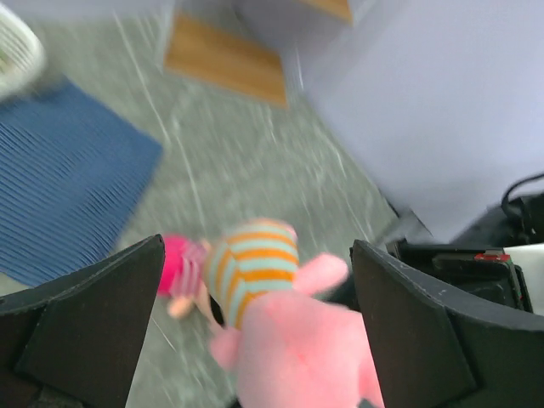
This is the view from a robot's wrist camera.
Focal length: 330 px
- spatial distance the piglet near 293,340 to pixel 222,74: 25.6 inches
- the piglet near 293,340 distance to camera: 8.0 inches
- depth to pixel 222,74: 28.5 inches
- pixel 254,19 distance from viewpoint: 35.0 inches
